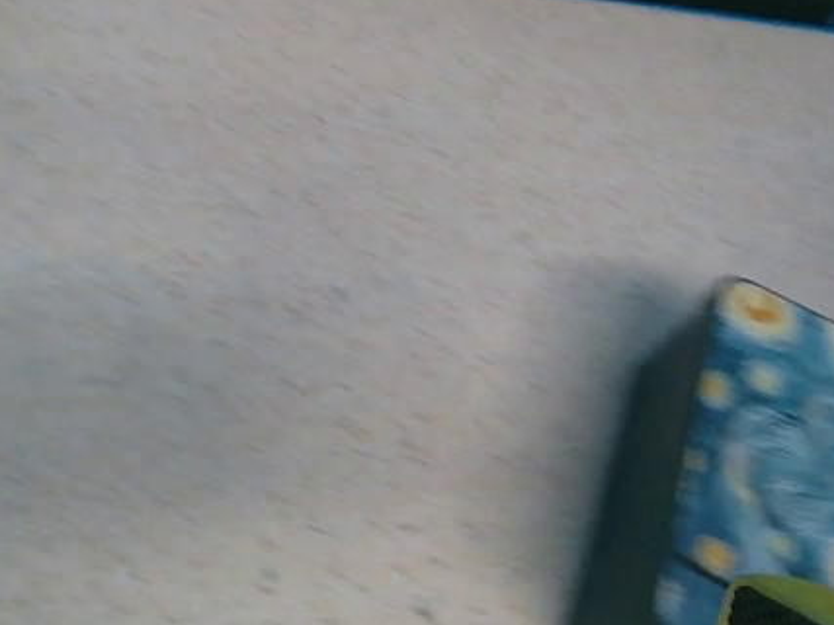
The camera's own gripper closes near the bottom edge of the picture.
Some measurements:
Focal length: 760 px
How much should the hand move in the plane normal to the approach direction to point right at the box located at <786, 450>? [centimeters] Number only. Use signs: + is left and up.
(-17.1, -9.8)
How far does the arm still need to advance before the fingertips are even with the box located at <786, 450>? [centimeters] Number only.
17.2
